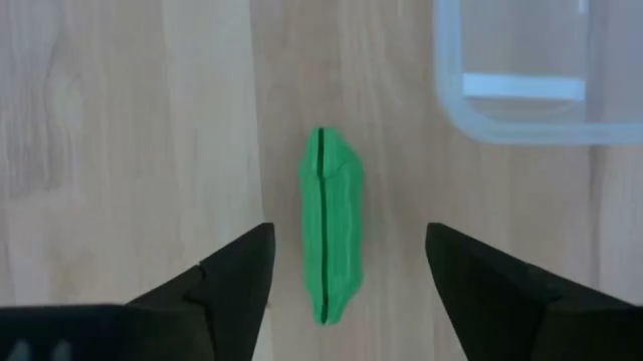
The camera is 177 millimeters above the tabletop.
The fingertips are 69 millimeters off the tabletop.
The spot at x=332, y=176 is 26 millimeters above the tabletop.
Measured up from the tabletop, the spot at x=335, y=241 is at 27 millimeters.
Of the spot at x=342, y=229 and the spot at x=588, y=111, the spot at x=342, y=229 is higher.
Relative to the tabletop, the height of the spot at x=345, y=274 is 26 millimeters.
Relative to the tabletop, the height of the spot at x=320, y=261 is 27 millimeters.
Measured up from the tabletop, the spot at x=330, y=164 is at 27 millimeters.
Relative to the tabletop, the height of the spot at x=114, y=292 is 0 millimeters.
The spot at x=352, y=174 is 22 millimeters above the tabletop.
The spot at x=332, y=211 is 27 millimeters above the tabletop.
